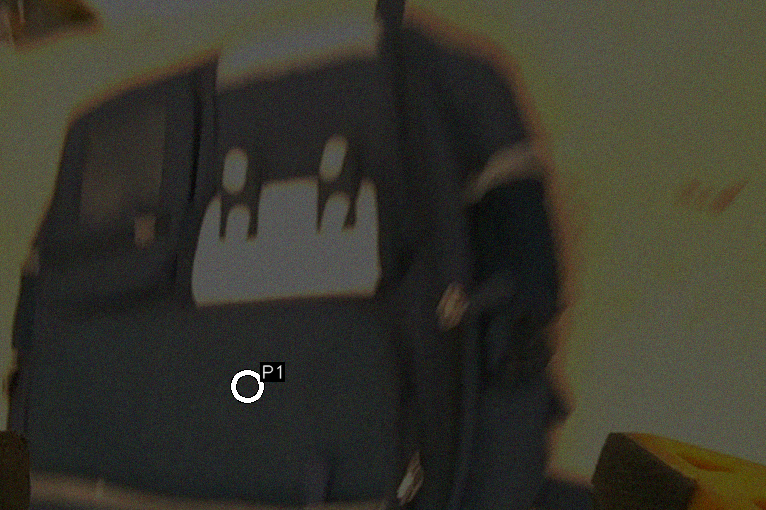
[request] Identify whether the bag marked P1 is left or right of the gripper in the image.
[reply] Left!
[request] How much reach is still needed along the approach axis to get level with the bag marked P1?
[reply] Approx. 168 mm.
